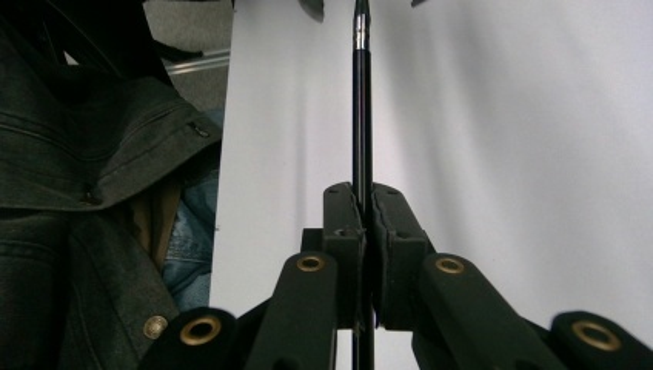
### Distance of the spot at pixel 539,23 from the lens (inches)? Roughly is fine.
The camera is 9 in from the spot at pixel 539,23.

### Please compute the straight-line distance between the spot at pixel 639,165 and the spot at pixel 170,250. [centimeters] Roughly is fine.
Estimated: 34 cm.

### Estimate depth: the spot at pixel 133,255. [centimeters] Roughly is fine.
About 27 cm.

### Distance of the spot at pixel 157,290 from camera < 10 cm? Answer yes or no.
No.

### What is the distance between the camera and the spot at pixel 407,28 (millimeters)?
The spot at pixel 407,28 sits about 258 mm away.

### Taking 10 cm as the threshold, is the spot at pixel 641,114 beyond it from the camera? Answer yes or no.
Yes.

